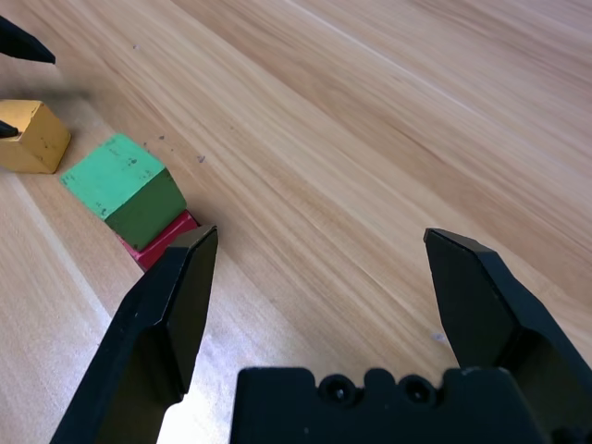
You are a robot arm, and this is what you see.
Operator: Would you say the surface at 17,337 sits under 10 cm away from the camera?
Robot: no
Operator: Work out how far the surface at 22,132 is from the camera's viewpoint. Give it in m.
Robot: The depth is 0.251 m.
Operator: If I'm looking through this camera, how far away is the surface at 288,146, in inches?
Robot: Depth: 11.1 in.
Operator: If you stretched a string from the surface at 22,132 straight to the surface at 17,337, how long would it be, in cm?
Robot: Just about 13.7 cm.
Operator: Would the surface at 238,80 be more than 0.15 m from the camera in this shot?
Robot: yes
